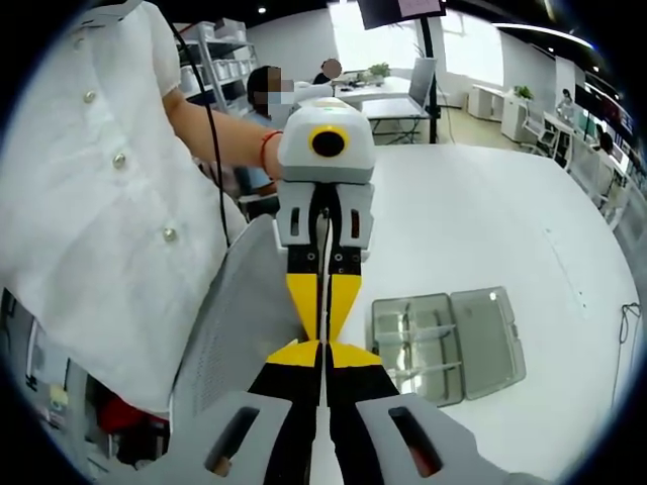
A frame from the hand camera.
### I want the one farther from the camera, the spot at 174,286 or the spot at 459,142. Answer in JSON.
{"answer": "spot at 459,142"}

### depth from camera for the box at 445,344
Give it in meters. Answer in JSON.
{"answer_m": 0.252}

### Work out how far the spot at 276,208 is from the camera's viewpoint. Give it in meters. Answer in JSON.
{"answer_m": 1.038}

### Tell me the distance from the camera to the spot at 202,134. Give it in meters. Answer in JSON.
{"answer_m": 0.241}

### What is the distance between the camera and the spot at 324,111 in meters? Answer in JSON.
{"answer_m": 0.123}

### Is it more than 0.1 m from the camera to the spot at 357,188? Answer in JSON.
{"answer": true}

### Depth of the spot at 192,375 from the viewer in meters? Answer in JSON.
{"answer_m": 0.165}

